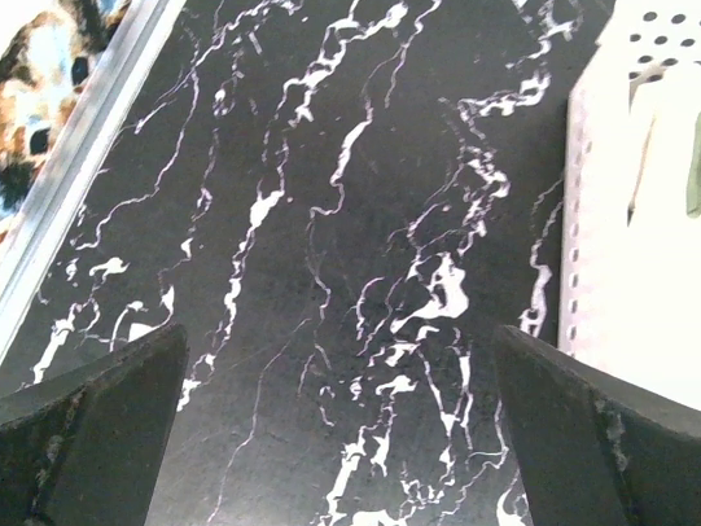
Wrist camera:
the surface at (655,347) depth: 261 millimeters
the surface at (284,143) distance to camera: 330 millimeters
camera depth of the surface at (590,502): 91 millimeters
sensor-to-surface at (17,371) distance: 298 millimeters
